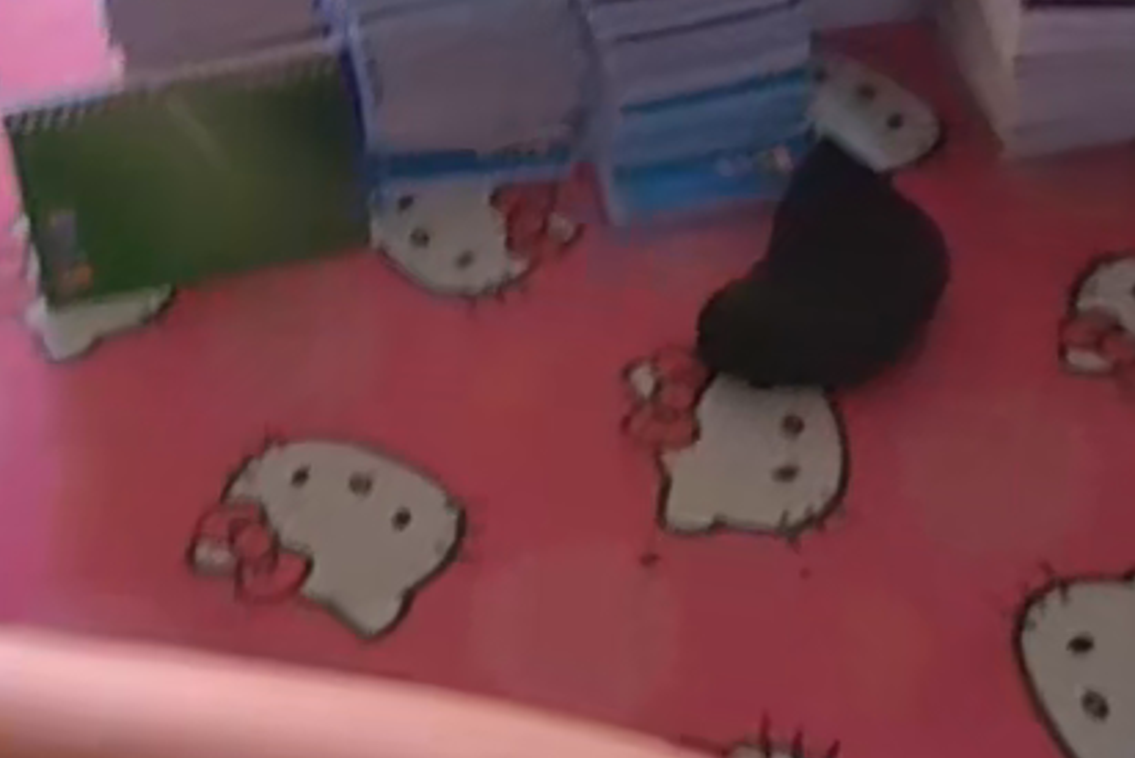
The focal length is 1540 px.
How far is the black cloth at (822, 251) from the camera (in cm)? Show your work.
Edges: (888, 174), (749, 388)
Real size: about 9.4 cm
Size in pixels = sqrt((888 - 749)^2 + (388 - 174)^2) = 255 px
Depth = focal length * real size / size in pixels = 1540 * 9.4 / 255 = 56.8 cm
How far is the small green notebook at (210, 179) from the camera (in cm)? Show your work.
Edges: (19, 211), (365, 138)
Real size: about 13.7 cm
Size in pixels = sqrt((365 - 19)^2 + (211 - 138)^2) = 354 px
Depth = focal length * real size / size in pixels = 1540 * 13.7 / 354 = 59.6 cm
